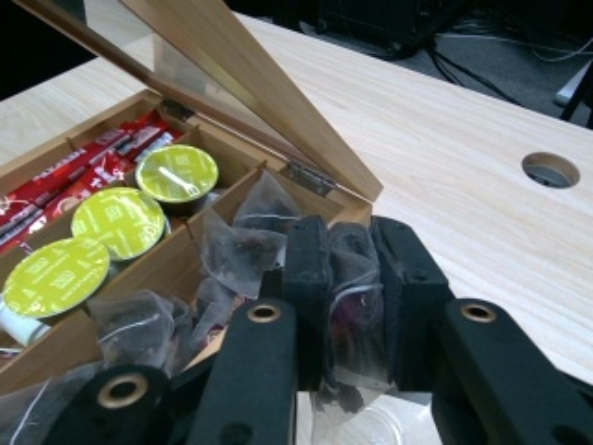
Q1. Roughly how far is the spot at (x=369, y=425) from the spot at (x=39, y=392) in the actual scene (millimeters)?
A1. 174

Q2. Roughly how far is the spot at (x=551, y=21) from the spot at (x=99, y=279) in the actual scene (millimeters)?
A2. 1823

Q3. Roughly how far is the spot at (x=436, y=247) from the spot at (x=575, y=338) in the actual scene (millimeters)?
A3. 108

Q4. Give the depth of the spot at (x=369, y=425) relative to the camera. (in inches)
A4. 9.0

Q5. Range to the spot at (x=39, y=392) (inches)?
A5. 7.9

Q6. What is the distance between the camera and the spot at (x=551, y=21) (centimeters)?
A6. 146.9

